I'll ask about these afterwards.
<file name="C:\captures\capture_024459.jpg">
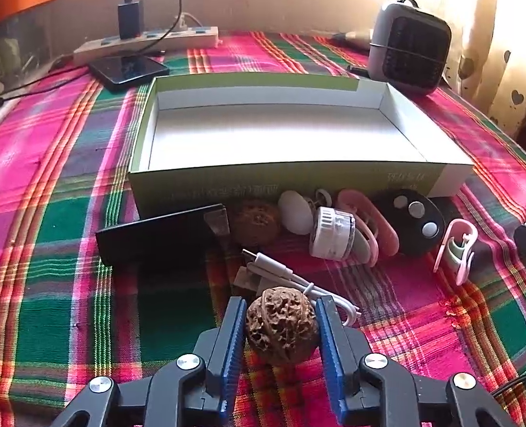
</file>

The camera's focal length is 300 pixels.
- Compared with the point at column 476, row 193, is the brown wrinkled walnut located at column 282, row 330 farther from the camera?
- No.
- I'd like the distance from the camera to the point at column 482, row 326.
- 13.1 cm.
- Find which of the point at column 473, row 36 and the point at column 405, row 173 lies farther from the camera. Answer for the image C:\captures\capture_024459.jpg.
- The point at column 473, row 36.
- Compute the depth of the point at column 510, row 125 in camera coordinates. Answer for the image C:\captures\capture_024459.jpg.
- 70.1 cm.
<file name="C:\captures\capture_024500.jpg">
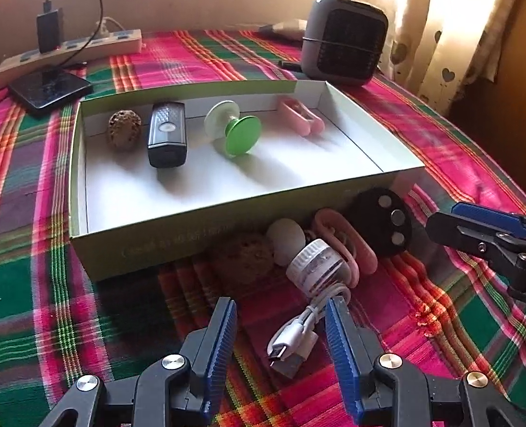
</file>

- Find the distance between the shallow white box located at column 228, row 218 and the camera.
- 14.5 cm.
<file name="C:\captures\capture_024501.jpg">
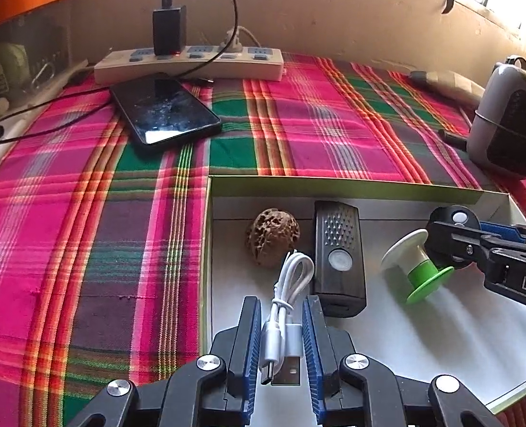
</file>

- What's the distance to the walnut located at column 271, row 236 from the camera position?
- 14.9 cm.
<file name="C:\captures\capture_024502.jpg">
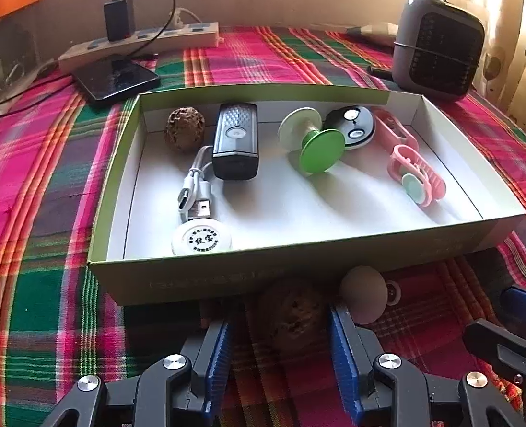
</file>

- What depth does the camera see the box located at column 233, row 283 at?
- 12.1 cm.
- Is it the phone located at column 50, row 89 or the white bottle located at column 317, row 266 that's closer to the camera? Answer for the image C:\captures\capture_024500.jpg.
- The white bottle.
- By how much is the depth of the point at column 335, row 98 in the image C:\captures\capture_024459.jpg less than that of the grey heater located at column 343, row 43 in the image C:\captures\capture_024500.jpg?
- 5.6 cm.
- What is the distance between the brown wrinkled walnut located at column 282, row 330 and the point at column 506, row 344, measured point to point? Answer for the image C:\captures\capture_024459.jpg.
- 14.8 cm.
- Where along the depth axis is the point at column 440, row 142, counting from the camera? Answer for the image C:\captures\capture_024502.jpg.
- 21.3 cm.
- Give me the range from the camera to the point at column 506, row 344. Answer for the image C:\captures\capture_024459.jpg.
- 12.1 cm.
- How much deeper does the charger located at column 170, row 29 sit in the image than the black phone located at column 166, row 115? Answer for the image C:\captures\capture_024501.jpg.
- 6.0 cm.
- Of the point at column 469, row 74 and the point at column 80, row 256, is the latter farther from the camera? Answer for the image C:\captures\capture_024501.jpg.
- No.
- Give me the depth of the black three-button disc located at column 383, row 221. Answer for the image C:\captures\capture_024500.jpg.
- 18.1 cm.
